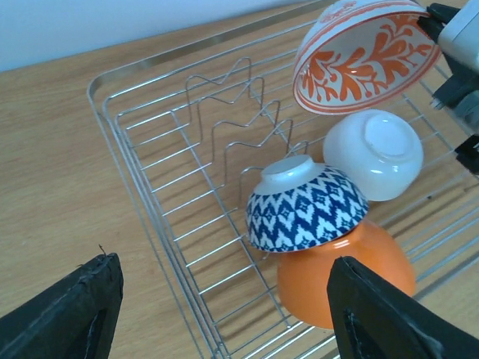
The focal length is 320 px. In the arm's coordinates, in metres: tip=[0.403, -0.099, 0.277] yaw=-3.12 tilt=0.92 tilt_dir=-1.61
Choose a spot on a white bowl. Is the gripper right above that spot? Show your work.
White bowl: pixel (373, 145)
Where the gripper would land: (204, 307)
Gap right in the picture ≈ 0.171 m
Gap up in the picture ≈ 0.156 m
Picture right, in the arm's axes = (cos(yaw), sin(yaw)) = (cos(-3.12), sin(-3.12)) = (-1.000, -0.022)
Picture up, in the arm's axes = (-sin(yaw), cos(yaw)) = (0.022, -1.000)
Move = gap right × picture right + gap up × picture up = 0.171 × (-1.000, -0.022) + 0.156 × (0.022, -1.000) = (-0.168, -0.160) m
New position = tip + move = (0.403, -0.099) + (-0.168, -0.160) = (0.235, -0.259) m
Length of the move = √((-0.168)² + (-0.160)²) = 0.232 m
Lined up (within 0.02 m)? 0.232 ≥ 0.02, so no
